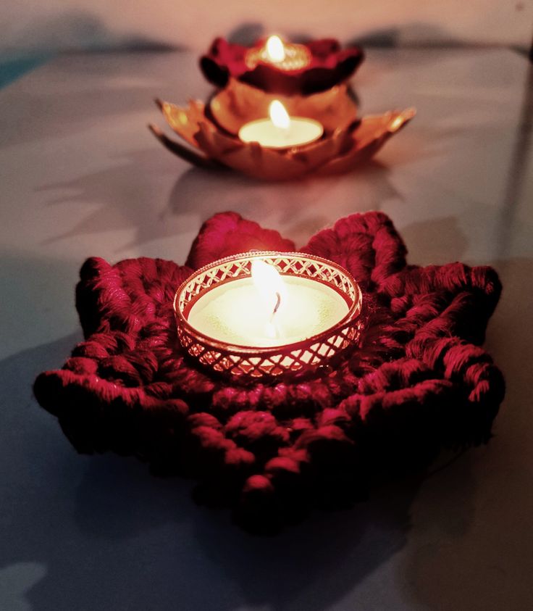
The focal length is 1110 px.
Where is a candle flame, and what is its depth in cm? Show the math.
Location: (268, 282)
Opposite edges: (256, 259), (279, 308)
Apparent size = sqrt((279 - 256)**2 + (308 - 259)**2) = 54 px
Physical size ~ 1.3 cm
Depth = focal length * physical size / apparent size = 1110 * 1.3 / 54 = 26.7 cm
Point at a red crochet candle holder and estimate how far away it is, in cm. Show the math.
Location: (284, 419)
Opposite edges: (34, 390), (494, 364)
Apparent size = sqrt((494 - 34)**2 + (390 - 364)**2) = 461 px
Physical size ~ 10.5 cm
Depth = focal length * physical size / apparent size = 1110 * 10.5 / 461 = 25.3 cm
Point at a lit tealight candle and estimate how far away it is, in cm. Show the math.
Location: (267, 309)
Opposite edges: (189, 314), (347, 303)
Apparent size = sqrt((347 - 189)**2 + (314 - 303)**2) = 158 px
Physical size ~ 3.9 cm
Depth = focal length * physical size / apparent size = 1110 * 3.9 / 158 = 27.4 cm
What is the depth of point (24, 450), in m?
0.273
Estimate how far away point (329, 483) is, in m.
0.239
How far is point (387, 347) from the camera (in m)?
0.265
